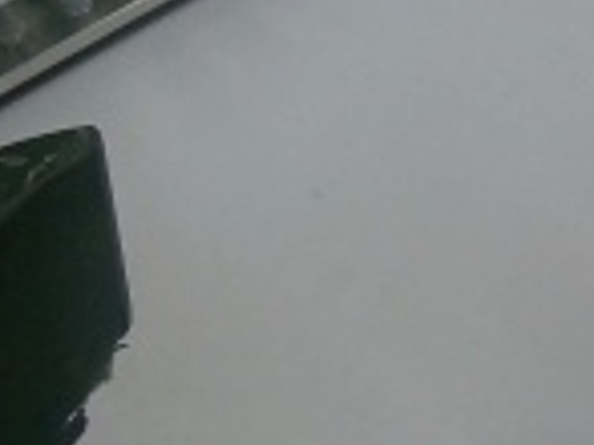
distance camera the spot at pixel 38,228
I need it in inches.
3 in

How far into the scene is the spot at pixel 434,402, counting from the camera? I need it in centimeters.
21 cm

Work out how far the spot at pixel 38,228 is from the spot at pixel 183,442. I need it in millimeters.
161 mm

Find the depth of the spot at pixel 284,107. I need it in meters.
0.30 m

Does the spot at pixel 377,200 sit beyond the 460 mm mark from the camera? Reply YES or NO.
NO

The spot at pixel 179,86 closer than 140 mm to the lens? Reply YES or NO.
NO

